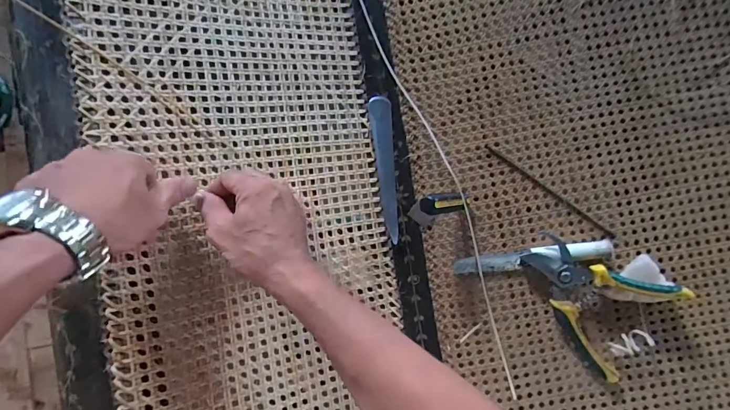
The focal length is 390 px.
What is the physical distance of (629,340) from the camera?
466mm

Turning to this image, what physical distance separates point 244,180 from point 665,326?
52.3 cm

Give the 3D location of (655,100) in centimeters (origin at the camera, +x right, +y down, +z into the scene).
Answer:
(37.0, -13.3, 49.8)

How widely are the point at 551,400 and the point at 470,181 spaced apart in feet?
0.941

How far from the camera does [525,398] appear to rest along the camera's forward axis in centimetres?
48.2

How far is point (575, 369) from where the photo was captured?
48.4cm

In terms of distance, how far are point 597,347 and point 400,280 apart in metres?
0.254

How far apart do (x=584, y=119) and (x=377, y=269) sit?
1.064 feet

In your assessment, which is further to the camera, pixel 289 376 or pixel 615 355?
pixel 615 355

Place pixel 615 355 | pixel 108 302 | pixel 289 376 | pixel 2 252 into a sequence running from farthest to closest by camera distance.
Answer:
pixel 615 355
pixel 289 376
pixel 108 302
pixel 2 252

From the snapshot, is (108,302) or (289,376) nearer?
(108,302)

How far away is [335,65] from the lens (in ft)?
1.613

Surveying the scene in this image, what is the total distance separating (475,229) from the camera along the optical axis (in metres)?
0.495

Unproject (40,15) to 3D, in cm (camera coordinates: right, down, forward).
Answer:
(-29.6, -17.3, 35.7)

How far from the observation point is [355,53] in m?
0.503

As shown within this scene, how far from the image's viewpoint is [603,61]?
19.63 inches

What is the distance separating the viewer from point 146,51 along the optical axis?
15.47 inches

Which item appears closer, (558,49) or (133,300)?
(133,300)

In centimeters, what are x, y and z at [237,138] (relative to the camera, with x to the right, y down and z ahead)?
(-13.9, -7.3, 42.7)

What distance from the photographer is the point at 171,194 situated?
342 millimetres

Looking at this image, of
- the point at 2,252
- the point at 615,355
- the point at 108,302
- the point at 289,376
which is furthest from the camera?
the point at 615,355

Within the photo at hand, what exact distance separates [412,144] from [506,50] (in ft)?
0.562

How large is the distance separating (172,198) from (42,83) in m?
0.173
